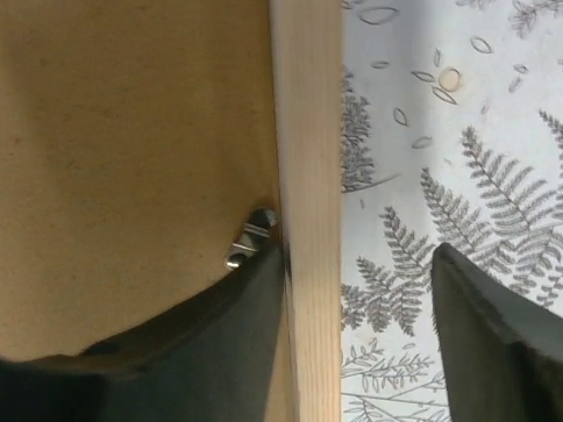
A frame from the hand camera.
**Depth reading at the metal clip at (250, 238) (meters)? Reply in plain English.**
The camera's distance to the metal clip at (250, 238) comes out to 0.149 m.

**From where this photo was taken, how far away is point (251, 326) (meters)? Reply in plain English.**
Relative to the camera, point (251, 326) sits at a depth of 0.108 m.

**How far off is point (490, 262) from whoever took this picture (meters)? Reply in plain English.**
Along the camera's viewing axis, point (490, 262) is 0.189 m out.

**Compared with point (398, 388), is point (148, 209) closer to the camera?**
yep

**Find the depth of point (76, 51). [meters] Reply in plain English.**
The estimated depth of point (76, 51) from the camera is 0.118 m.

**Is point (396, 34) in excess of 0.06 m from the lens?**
yep

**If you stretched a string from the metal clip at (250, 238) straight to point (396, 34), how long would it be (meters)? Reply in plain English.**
The Euclidean distance from the metal clip at (250, 238) to point (396, 34) measures 0.072 m.

